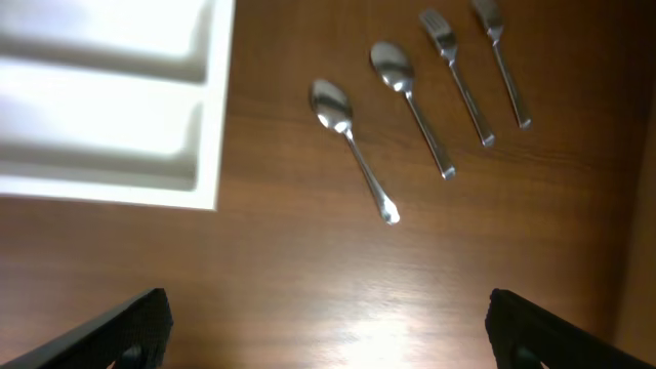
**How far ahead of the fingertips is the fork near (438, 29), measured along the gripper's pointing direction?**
Looks like 38.1 cm.

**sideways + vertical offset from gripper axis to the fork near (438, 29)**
The gripper should go 13.7 cm right and 7.5 cm up.

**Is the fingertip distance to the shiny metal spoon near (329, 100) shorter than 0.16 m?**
no

